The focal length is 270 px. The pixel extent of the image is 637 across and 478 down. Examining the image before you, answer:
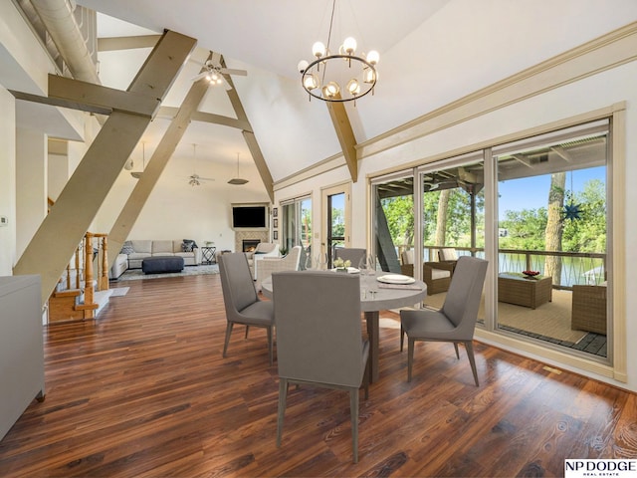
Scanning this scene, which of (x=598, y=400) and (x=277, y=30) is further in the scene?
(x=277, y=30)

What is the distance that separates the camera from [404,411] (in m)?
1.71

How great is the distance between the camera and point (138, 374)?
217 centimetres

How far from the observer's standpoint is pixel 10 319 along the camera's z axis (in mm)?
1454

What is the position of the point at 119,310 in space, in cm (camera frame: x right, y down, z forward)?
(-303, 109, 405)

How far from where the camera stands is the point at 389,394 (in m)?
1.89

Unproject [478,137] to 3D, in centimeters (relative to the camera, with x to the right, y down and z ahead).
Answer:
(171, -108, 284)

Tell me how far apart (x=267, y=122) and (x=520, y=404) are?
640 cm

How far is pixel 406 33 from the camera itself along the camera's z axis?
2.90 meters

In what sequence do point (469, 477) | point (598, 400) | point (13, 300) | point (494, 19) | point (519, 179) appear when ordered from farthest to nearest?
point (519, 179) → point (494, 19) → point (598, 400) → point (13, 300) → point (469, 477)

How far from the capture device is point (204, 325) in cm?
339

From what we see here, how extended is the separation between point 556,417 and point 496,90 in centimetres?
280

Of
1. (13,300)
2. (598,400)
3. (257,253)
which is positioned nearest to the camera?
(13,300)

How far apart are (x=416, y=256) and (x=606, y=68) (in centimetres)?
247

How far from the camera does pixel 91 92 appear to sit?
2770 mm

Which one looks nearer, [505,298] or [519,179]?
[519,179]

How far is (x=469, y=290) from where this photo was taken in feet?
6.44

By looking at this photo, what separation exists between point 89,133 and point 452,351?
7643 millimetres

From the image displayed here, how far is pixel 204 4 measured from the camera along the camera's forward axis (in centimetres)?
260

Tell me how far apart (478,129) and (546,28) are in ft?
2.90

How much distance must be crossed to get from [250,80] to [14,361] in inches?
232

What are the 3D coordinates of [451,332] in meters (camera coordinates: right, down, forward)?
(0.98, 0.69, 1.96)

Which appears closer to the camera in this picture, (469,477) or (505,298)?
(469,477)
